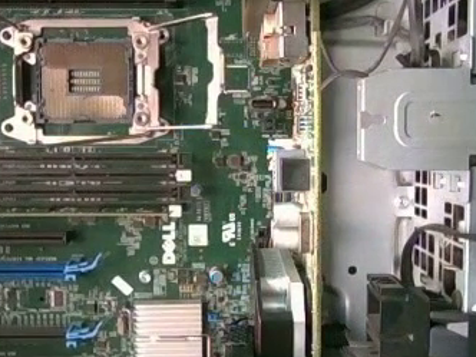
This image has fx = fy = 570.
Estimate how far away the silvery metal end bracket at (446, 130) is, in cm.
27.4
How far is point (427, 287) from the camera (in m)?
0.34
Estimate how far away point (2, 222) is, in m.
0.35
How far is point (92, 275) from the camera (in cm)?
35.4
